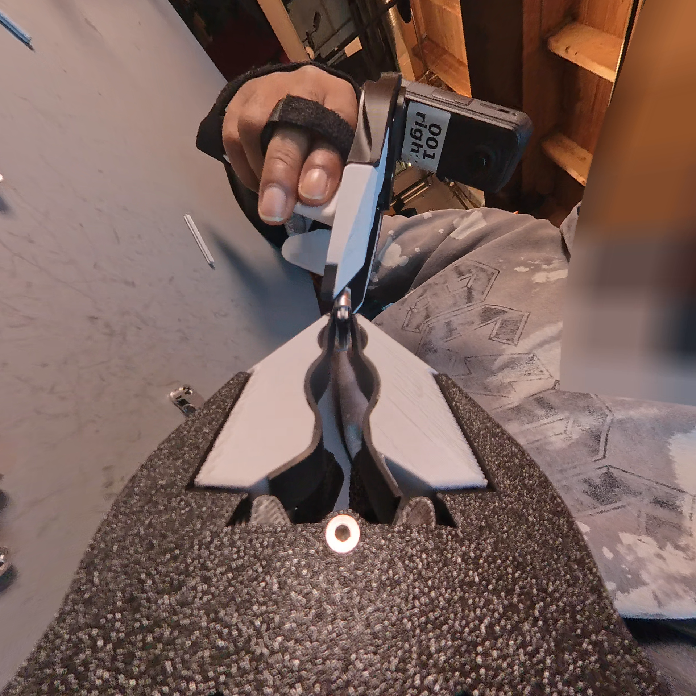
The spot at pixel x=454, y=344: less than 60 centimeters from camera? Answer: Yes.
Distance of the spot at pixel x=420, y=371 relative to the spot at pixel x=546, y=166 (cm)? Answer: 562.9 centimeters.
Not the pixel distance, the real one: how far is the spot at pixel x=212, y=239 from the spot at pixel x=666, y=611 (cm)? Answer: 39.7 centimeters.
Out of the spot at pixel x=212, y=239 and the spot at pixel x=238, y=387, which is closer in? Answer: The spot at pixel x=238, y=387.
